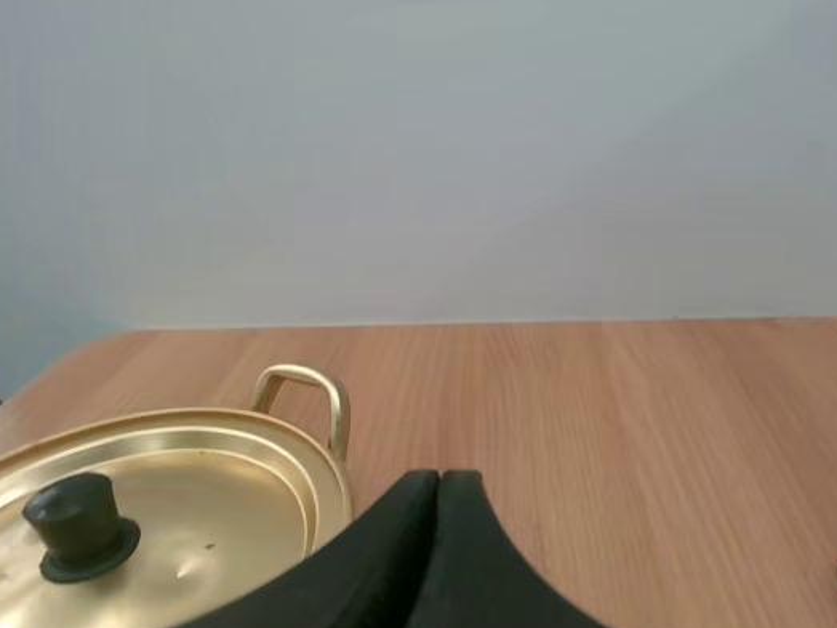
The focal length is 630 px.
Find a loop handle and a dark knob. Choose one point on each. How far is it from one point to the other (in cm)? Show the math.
Loop handle: at (306, 398), depth ~ 41.4 cm
Dark knob: at (80, 527), depth ~ 18.9 cm
Difference across the image ~ 1.9 cm
Depth difference = 41.4 - 18.9 = 22.5 cm
Distance = sqrt(difference across the image**2 + depth difference**2) = sqrt(1.9**2 + 22.5**2) = 22.6 cm
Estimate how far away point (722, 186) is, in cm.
45.4
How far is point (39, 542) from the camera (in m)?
0.207
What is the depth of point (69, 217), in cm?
46.8
